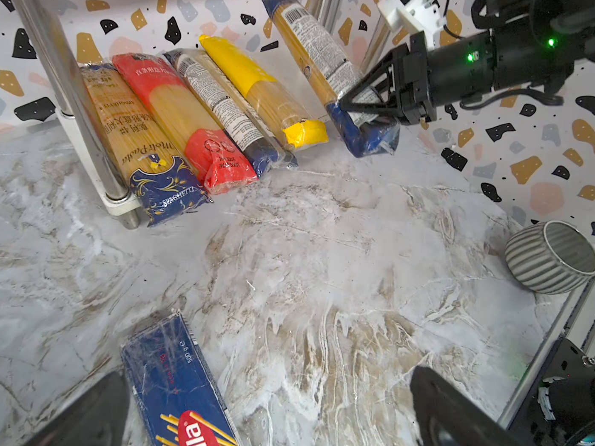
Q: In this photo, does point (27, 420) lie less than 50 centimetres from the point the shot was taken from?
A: Yes.
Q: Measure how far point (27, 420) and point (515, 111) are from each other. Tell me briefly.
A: That's roughly 83.7 centimetres.
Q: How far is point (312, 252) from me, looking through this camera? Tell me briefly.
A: Close to 43.6 centimetres.
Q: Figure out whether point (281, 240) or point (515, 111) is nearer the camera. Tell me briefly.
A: I'd say point (281, 240).
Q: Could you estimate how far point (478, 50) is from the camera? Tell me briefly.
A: I'd estimate 29.8 centimetres.
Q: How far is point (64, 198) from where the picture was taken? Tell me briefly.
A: I'd say 38.1 centimetres.
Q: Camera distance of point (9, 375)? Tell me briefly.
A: It's roughly 26.9 centimetres from the lens.
